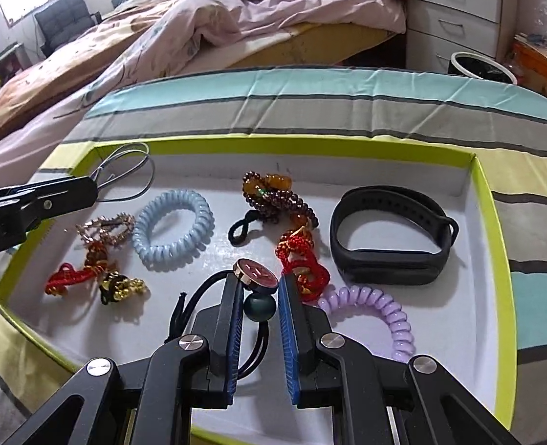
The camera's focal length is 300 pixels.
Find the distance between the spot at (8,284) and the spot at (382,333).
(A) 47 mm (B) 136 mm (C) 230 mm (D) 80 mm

(C) 230 mm

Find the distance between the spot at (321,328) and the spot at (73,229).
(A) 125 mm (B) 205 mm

(B) 205 mm

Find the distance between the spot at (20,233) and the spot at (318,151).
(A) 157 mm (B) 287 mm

(A) 157 mm

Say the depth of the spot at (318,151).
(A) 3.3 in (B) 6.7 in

(B) 6.7 in

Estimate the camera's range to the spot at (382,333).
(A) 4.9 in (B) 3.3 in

(A) 4.9 in

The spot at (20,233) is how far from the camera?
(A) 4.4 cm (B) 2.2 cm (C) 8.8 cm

(C) 8.8 cm

